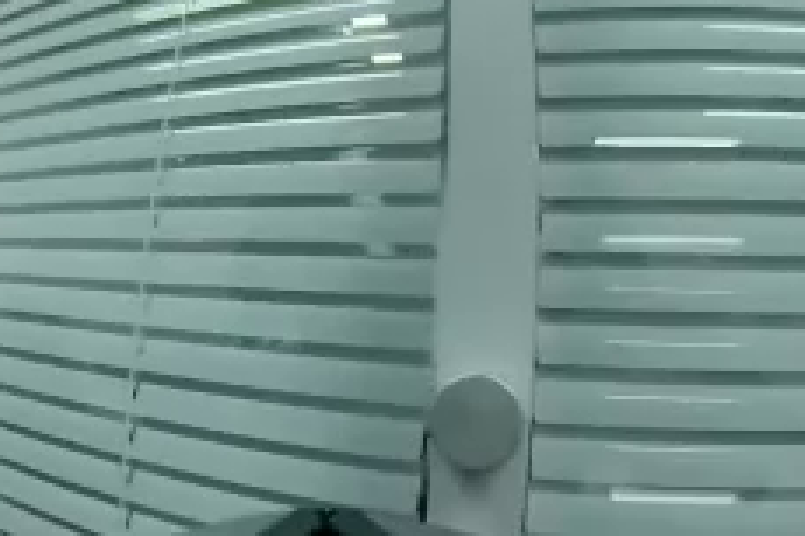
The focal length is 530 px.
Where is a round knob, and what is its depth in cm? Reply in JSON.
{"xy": [477, 422], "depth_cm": 16.5}
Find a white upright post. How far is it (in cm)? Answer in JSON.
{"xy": [470, 19], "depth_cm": 19.4}
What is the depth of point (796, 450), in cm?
15.3
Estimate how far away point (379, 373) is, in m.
0.22
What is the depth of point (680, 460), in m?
0.17
